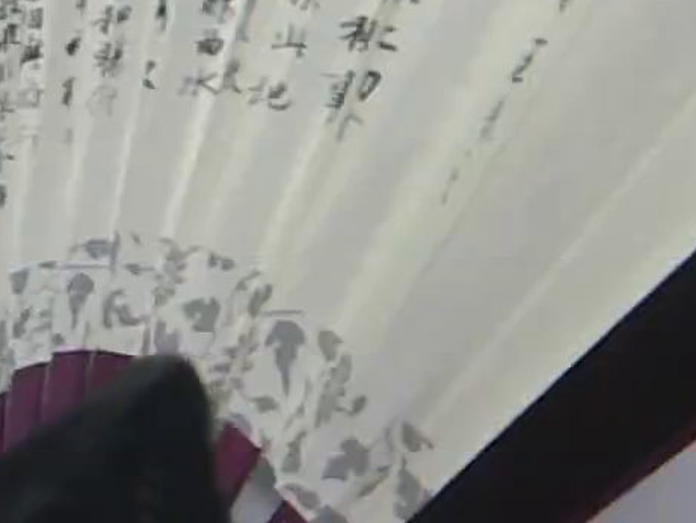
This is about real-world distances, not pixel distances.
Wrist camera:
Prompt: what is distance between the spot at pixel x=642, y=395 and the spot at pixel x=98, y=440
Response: 5.7 in

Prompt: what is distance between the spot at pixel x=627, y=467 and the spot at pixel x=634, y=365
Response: 0.7 in

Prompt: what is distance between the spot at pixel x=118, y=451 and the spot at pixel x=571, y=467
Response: 6.1 in

